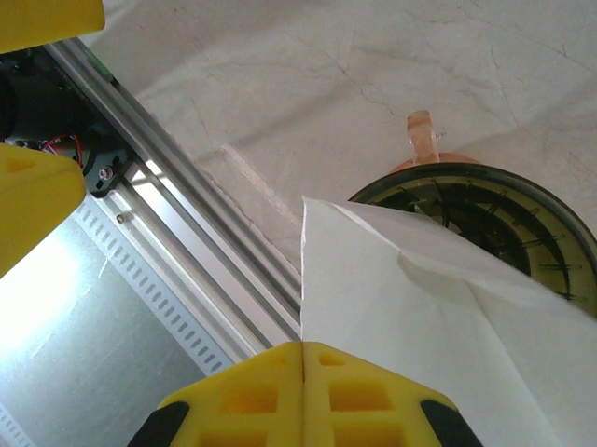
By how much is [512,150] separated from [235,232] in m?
0.238

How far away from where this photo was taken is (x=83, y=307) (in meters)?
0.438

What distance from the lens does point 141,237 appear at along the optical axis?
386 mm

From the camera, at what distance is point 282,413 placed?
0.197 ft

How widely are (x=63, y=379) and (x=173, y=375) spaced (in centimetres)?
18.0

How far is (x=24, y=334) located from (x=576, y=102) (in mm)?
643

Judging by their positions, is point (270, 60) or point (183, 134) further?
point (183, 134)

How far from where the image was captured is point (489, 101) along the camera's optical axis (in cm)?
26.0

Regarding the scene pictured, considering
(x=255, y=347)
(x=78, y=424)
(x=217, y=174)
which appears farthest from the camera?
(x=78, y=424)

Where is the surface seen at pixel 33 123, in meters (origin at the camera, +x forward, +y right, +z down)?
(0.328, -0.236, -0.092)

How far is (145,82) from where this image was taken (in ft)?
1.139

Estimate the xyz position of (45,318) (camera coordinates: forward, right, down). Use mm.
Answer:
(465, -319, 121)

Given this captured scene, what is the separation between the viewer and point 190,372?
1.332 ft

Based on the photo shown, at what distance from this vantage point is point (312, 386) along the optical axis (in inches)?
2.69

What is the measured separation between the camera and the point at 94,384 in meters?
0.461

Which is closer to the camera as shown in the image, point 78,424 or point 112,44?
point 112,44
